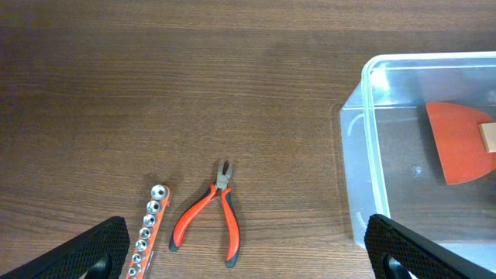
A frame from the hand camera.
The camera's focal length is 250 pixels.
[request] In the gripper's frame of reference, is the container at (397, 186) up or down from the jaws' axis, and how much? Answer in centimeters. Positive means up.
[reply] -10.3
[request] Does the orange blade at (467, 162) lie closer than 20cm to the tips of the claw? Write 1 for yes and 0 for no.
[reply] 0
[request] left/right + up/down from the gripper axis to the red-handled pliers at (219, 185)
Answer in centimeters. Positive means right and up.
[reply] (-3.2, -9.8)
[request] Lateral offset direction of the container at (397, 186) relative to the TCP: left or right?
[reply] right
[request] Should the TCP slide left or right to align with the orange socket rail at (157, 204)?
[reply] left
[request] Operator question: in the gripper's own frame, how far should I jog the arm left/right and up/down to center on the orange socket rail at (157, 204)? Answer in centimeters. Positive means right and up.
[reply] (-9.8, -11.0)
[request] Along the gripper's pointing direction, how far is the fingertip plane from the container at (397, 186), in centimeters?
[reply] 16.6
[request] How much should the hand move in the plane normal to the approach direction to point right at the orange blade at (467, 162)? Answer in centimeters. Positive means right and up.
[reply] (24.9, -7.5)
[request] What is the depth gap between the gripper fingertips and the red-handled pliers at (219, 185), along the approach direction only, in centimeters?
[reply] 16.0
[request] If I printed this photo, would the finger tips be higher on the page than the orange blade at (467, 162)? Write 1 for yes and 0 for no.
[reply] 0
